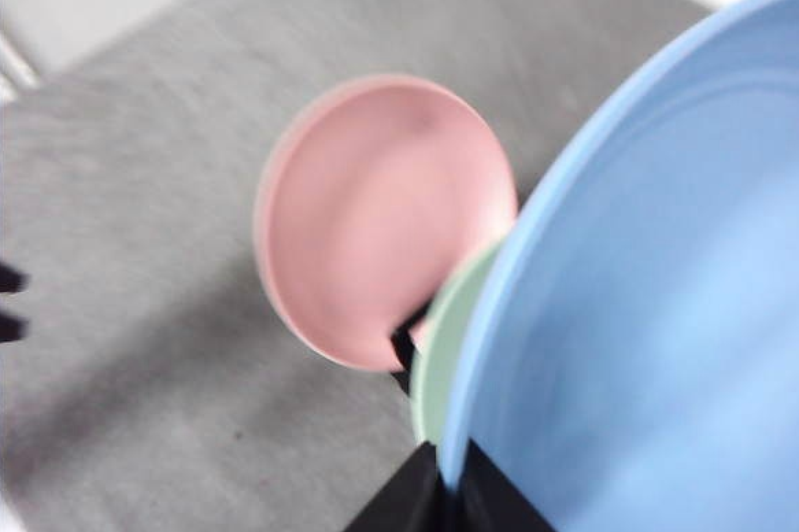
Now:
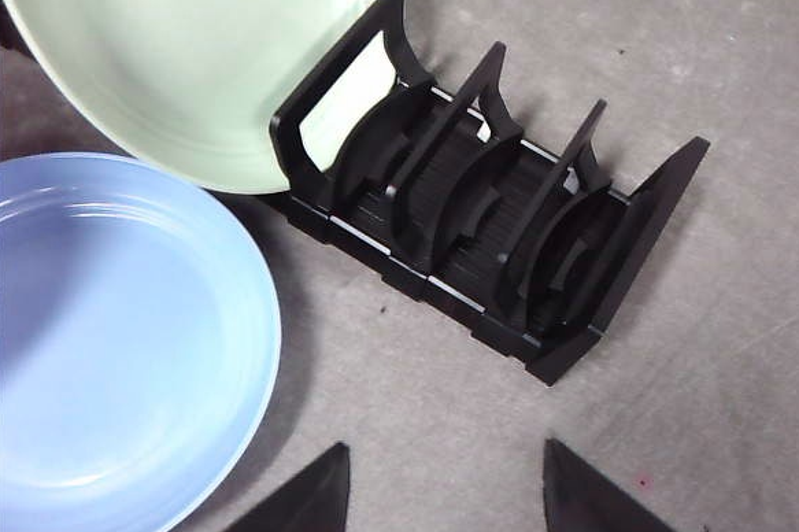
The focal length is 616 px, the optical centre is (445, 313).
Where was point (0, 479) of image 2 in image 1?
out of view
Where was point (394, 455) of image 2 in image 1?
out of view
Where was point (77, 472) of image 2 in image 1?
out of view
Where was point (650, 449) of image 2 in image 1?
out of view
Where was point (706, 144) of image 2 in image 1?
out of view
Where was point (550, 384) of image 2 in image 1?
out of view
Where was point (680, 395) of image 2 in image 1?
out of view
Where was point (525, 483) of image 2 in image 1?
out of view
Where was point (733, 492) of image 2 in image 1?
out of view
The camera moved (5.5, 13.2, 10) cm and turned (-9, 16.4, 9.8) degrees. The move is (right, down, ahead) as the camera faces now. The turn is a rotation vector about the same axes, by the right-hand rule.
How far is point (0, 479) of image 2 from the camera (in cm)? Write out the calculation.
Same point in image 1: out of view, so can't triangulate
Estimated depth ≈ 27.1 cm
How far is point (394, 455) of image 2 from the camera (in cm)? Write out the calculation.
Same point in image 1: out of view, so can't triangulate
Estimated depth ≈ 30.3 cm
